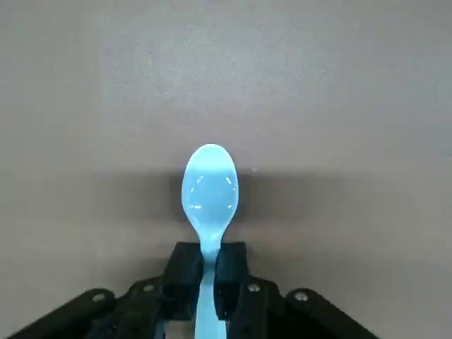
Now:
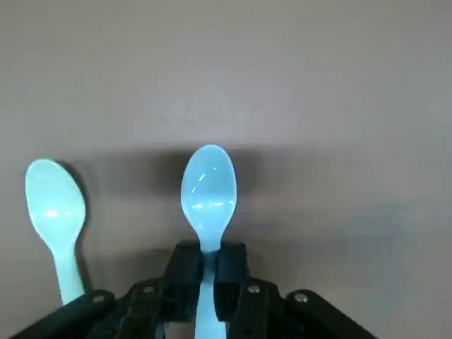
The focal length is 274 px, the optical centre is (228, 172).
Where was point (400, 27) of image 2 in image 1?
out of view
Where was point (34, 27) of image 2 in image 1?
out of view
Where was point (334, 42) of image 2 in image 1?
out of view
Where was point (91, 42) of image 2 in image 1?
out of view
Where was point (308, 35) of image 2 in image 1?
out of view
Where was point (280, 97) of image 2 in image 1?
out of view
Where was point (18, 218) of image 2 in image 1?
out of view
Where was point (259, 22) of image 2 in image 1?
out of view
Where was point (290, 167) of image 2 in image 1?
out of view
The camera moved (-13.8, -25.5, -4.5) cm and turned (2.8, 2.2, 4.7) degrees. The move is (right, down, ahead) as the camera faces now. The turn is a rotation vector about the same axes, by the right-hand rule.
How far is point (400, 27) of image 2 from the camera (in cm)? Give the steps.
Same point in image 1: out of view, so can't triangulate
Depth by eye ~ 16.5 cm
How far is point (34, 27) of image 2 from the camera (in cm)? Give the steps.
Same point in image 1: out of view, so can't triangulate
Depth by eye ~ 15.6 cm
